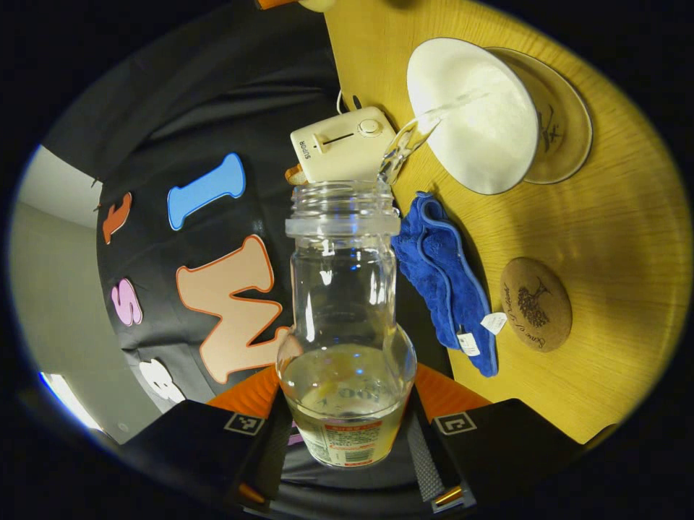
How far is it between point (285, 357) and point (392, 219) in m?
0.078

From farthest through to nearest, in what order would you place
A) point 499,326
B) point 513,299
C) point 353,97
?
point 353,97 → point 499,326 → point 513,299

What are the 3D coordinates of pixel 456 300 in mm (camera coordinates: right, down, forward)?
(129, 53, 248)

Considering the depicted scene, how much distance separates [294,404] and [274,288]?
1.423 feet

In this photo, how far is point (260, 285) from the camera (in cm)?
49.0

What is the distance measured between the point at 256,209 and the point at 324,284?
0.483 meters

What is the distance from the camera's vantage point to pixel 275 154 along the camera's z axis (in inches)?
19.27

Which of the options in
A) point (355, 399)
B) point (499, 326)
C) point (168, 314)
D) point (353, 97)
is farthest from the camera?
point (168, 314)

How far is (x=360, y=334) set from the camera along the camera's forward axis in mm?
82

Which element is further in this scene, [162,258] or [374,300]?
[162,258]

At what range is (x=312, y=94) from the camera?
451 millimetres

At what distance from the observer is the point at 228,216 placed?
1.628 feet

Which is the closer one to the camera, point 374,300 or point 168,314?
point 374,300

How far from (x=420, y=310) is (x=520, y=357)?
0.313m

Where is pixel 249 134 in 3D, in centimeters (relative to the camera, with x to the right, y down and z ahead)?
(-25.8, -37.4, 48.4)

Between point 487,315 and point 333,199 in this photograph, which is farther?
point 487,315

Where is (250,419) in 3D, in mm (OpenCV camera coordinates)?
(-38, 69, 63)

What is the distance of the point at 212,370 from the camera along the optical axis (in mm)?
482

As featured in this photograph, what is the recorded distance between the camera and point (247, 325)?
482 millimetres

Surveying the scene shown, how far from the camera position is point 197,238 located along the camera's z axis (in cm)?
49.6

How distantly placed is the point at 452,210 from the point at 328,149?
18.3cm

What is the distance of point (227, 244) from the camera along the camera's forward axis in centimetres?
49.5

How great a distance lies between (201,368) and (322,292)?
655 mm
